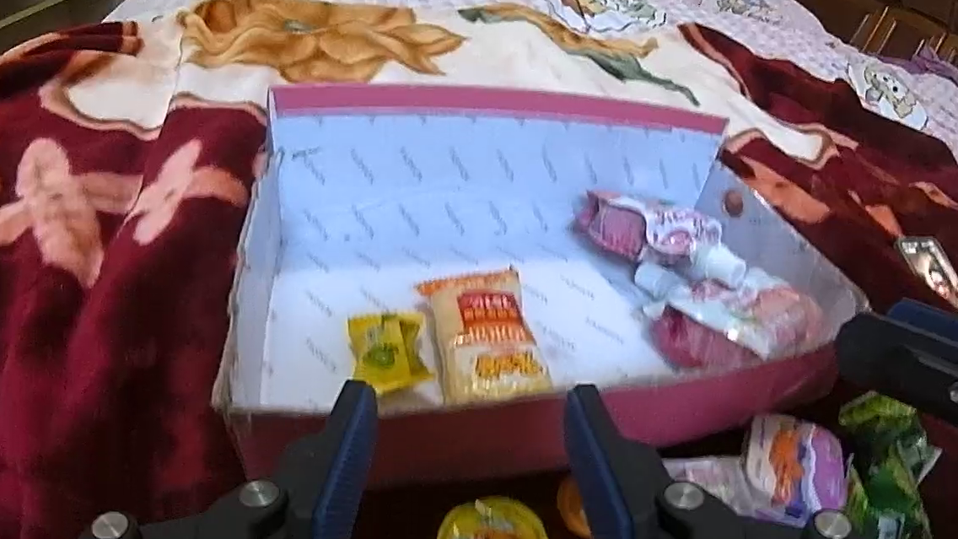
- Considering only the image's vertical axis, to reach the pink-rimmed box at (382, 191), which way does the small yellow candy packet at (382, 339) need to move?
[A] up [B] down
- [A] up
- Is the small yellow candy packet at (382, 339) wider than a width of 4 centimetres?
[A] Yes [B] No
- [B] No
